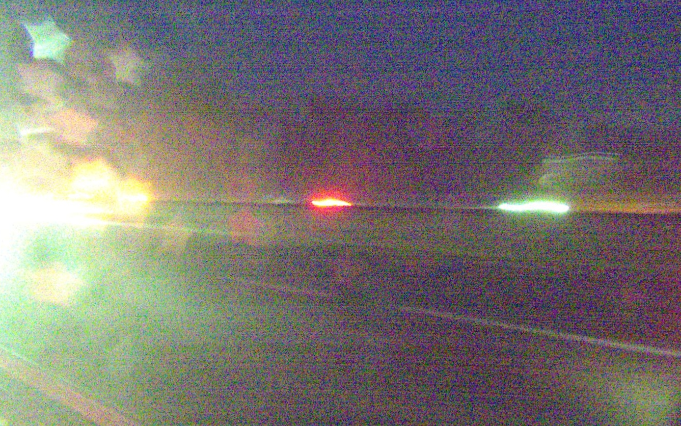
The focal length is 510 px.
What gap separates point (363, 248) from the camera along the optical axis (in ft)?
38.1

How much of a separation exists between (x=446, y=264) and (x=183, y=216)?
29.3 feet

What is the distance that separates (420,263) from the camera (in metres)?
10.6

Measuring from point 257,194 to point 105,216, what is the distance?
5738cm

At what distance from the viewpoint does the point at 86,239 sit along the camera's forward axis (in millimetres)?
13716

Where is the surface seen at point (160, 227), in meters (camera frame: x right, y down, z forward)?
(-5.93, 0.49, 16.25)

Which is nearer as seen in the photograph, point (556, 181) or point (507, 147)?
point (556, 181)

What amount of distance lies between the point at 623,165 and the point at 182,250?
17.7m

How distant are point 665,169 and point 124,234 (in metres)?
19.1

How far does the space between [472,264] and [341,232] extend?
340 centimetres

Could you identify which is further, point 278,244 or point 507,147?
point 507,147

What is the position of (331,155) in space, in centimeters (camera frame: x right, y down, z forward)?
(-149, -878, 7980)

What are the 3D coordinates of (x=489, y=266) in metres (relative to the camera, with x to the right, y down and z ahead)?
(2.79, 0.98, 10.16)

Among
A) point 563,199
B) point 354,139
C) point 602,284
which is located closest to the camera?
point 563,199

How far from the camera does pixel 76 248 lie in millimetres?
11700

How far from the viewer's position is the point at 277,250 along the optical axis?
37.2ft

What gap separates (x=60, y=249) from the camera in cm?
1142

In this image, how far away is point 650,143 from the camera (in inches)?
797

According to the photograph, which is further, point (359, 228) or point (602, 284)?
point (359, 228)

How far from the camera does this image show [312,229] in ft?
42.2

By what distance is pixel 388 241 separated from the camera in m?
11.6

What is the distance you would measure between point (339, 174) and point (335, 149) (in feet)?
11.5

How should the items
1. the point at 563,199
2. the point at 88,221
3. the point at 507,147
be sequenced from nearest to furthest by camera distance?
the point at 563,199
the point at 88,221
the point at 507,147
